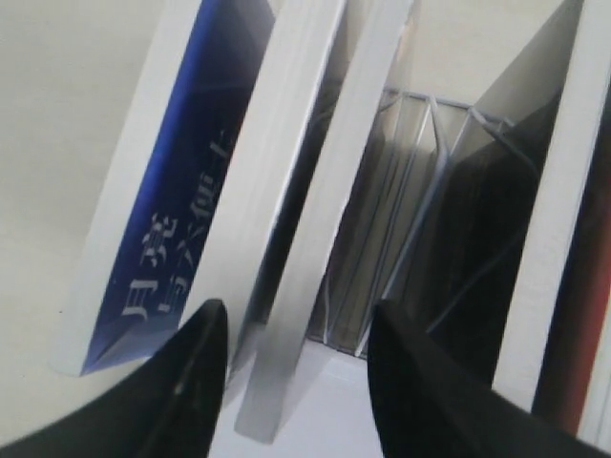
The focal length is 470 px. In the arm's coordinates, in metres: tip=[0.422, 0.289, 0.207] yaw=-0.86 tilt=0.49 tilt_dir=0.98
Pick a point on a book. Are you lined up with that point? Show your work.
Book: pixel (145, 242)
Where the gripper would land: (302, 333)
Gap right in the picture ~ -0.052 m
Gap up in the picture ~ 0.024 m
Picture right, in the arm's axes = (cos(yaw), sin(yaw)) = (cos(-0.86), sin(-0.86)) = (0.652, -0.758)
Picture up, in the arm's axes = (-sin(yaw), cos(yaw)) = (0.758, 0.652)
Move = gap right * picture right + gap up * picture up = -0.052 * (0.652, -0.758) + 0.024 * (0.758, 0.652) = (-0.016, 0.055) m
New position = tip + move = (0.422, 0.289) + (-0.016, 0.055) = (0.406, 0.344) m
Length of the move = sqrt((-0.016)**2 + 0.055**2) = 0.057 m
Lined up (within 0.02 m)? 0.057 >= 0.02, so no
